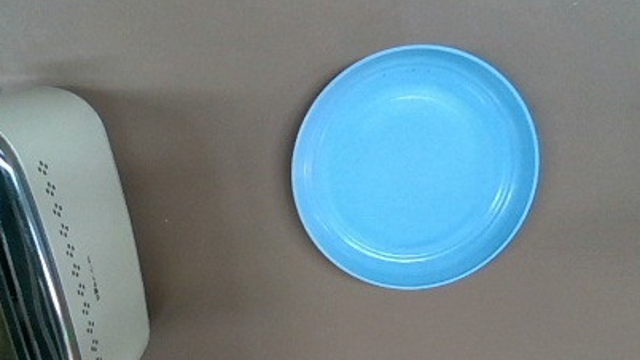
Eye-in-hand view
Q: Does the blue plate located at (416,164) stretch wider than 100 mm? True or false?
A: True
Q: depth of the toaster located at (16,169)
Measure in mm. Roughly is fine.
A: Depth: 337 mm.
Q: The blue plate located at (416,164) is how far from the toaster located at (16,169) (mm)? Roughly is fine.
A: roughly 305 mm
